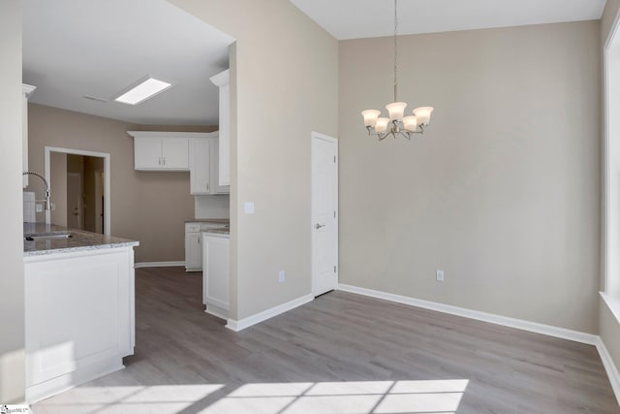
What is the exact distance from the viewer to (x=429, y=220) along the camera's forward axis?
12.2ft

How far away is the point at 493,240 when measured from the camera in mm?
3361

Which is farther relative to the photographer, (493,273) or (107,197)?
(107,197)

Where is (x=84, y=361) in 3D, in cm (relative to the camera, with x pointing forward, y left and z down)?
(219, 150, 103)

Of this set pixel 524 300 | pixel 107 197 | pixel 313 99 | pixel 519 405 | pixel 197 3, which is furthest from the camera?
pixel 107 197

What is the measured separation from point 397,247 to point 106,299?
9.81ft

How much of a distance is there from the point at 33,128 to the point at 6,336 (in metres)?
4.25

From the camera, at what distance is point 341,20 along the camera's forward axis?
3.79m

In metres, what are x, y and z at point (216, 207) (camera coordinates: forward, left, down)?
(6.16, 1.75, 0.00)

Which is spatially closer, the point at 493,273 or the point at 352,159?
the point at 493,273

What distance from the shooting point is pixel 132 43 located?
308cm

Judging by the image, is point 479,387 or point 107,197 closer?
point 479,387

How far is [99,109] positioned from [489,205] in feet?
18.4

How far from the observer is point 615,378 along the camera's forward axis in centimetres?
222

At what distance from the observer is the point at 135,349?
2705 mm

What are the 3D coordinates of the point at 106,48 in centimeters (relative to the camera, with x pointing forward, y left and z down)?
(320, 198, -154)

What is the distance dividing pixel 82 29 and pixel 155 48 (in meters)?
0.58

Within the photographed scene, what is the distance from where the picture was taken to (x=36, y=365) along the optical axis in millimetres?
1983

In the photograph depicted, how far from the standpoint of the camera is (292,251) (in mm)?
3738

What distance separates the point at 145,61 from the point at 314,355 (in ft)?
11.1

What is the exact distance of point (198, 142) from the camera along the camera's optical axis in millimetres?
5918

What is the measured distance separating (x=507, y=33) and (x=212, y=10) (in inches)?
112

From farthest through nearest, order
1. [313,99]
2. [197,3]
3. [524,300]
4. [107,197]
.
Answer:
1. [107,197]
2. [313,99]
3. [524,300]
4. [197,3]
